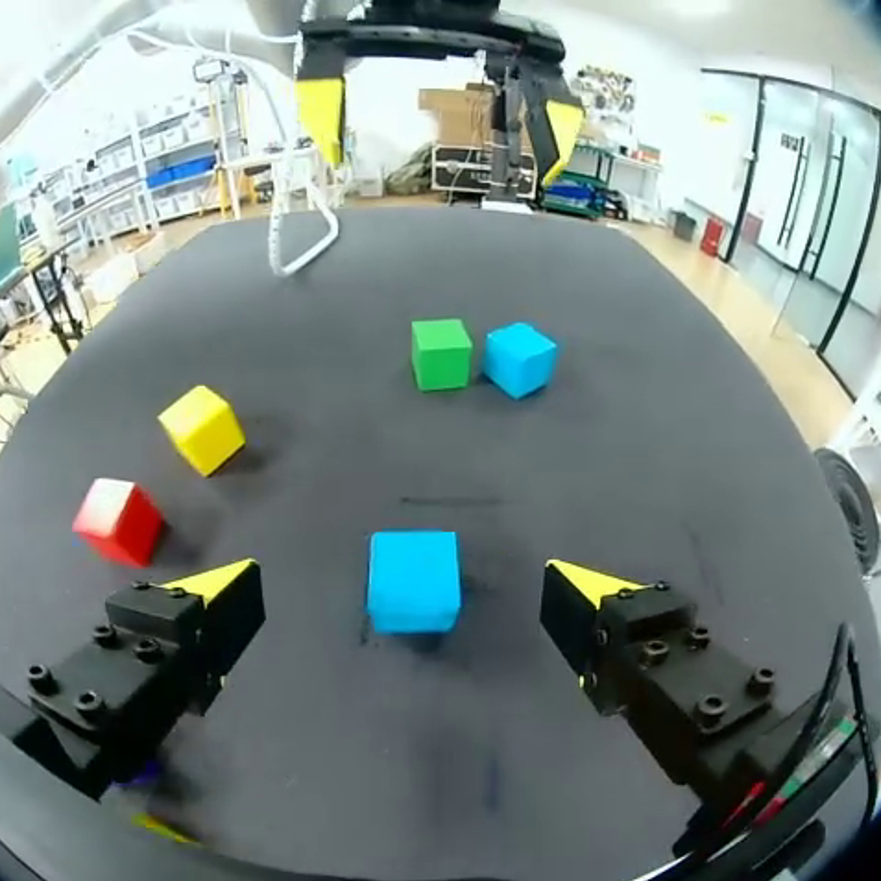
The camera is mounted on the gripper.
Zoomed in at the bottom of this image and scrolling up, which of the yellow cube near (202, 425) or the blue cube near (414, 590) comes into view first? the blue cube
A bar sliding in from the right side of the image would reach which one last, the yellow cube near (202, 425) or the green cube near (444, 349)? the yellow cube
If the red cube near (119, 518) and the green cube near (444, 349) were slid sideways until both sat on one line of sight from the camera, which would block the view of the other, the green cube near (444, 349) or the red cube near (119, 518)? the red cube
Name the side of the blue cube near (414, 590) where the red cube near (119, 518) isn't, left or right. right
To correct an aim that landed on the blue cube near (414, 590) when the yellow cube near (202, 425) was the target, which way in the image should it move, left or right? left
If the camera were focused on the blue cube near (414, 590), would switching to the green cube near (444, 349) mean focusing farther away? yes
